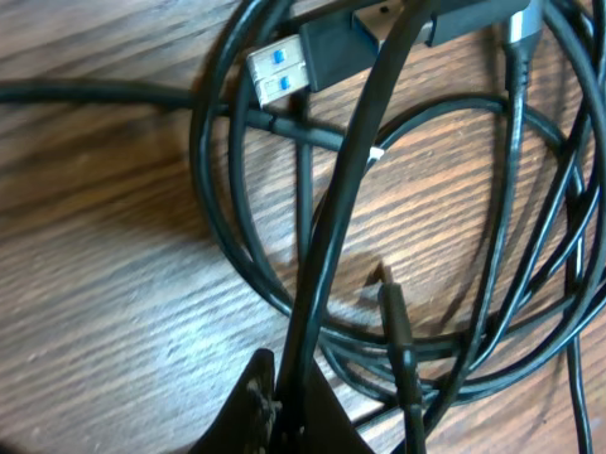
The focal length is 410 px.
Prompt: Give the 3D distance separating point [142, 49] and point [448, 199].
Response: about 102 mm

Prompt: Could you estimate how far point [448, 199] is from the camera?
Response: about 138 mm

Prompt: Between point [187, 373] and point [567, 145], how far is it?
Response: about 148 mm

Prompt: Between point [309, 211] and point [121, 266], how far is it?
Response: about 55 mm

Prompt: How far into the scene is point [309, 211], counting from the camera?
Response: about 121 mm

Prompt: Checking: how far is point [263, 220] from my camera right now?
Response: about 119 mm

